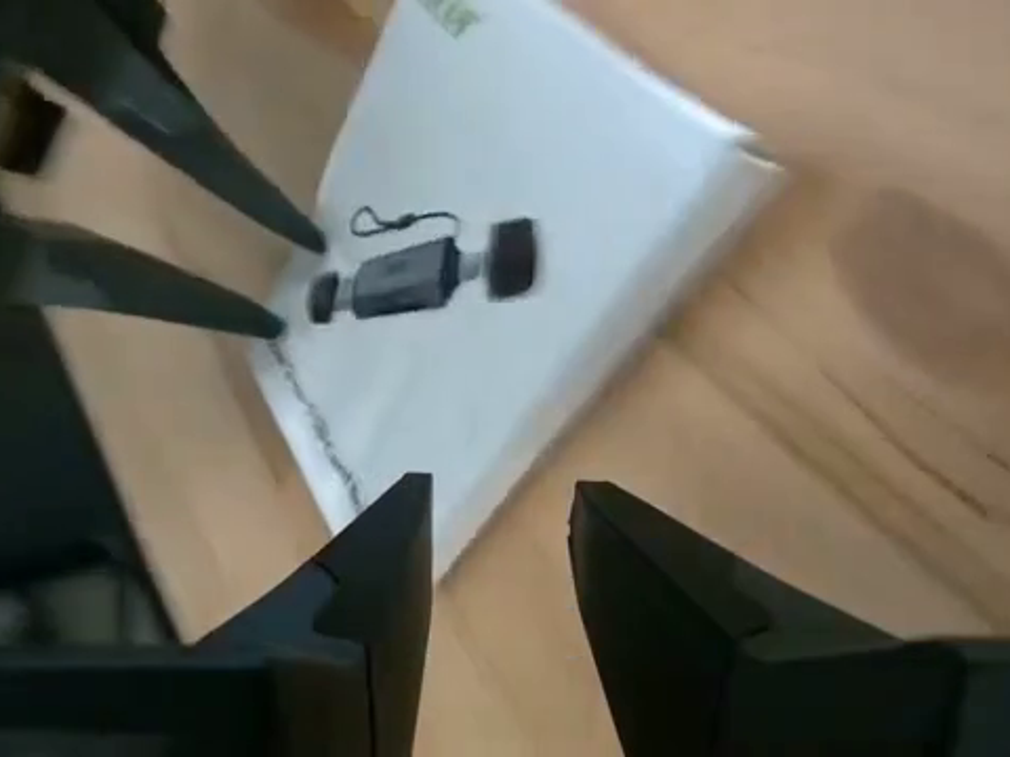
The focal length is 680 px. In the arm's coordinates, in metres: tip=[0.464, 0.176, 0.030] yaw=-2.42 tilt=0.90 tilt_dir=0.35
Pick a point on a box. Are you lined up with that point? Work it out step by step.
Box: pixel (537, 234)
Spot straight below the gripper: (628, 469)
Gap right in the image ≈ -0.017 m
Gap up in the image ≈ 0.046 m
Image right, in the arm's axes = (cos(yaw), sin(yaw)) = (cos(-2.42), sin(-2.42)) = (-0.751, -0.661)
Image up, in the arm's axes = (-sin(yaw), cos(yaw)) = (0.661, -0.751)
Move = gap right × image right + gap up × image up = -0.017 × (-0.751, -0.661) + 0.046 × (0.661, -0.751) = (0.043, -0.023) m
Goal = tip + move = (0.464, 0.176) + (0.043, -0.023) = (0.507, 0.153) m
Length of the move = √(0.043² + (-0.023)²) = 0.049 m
Lined up (within 0.02 m)? 0.049 ≥ 0.02, so no
